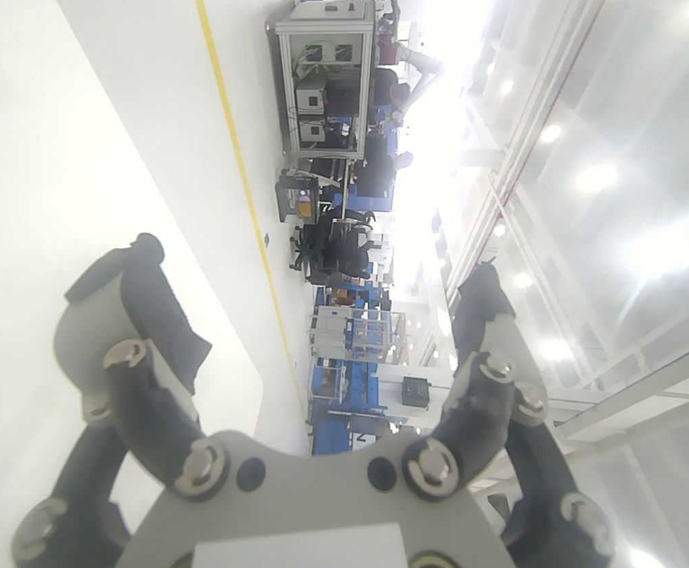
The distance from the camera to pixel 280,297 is 368.7 cm.
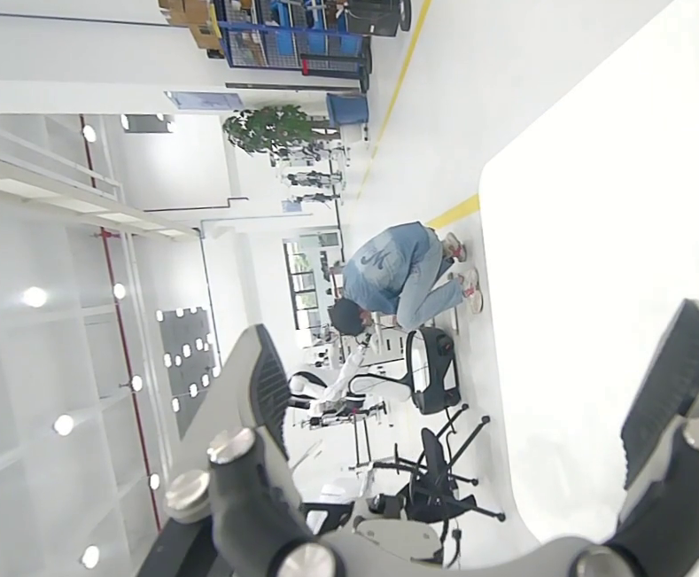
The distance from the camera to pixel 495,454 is 238.4 cm.
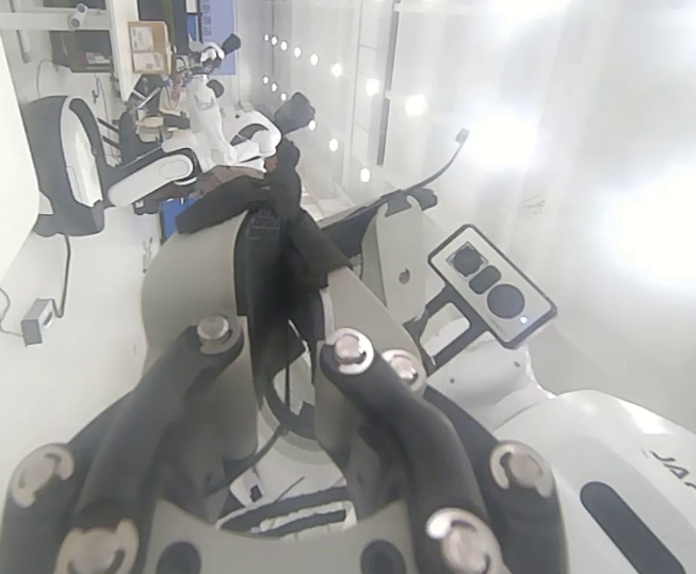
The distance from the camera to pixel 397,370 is 10.2 cm.
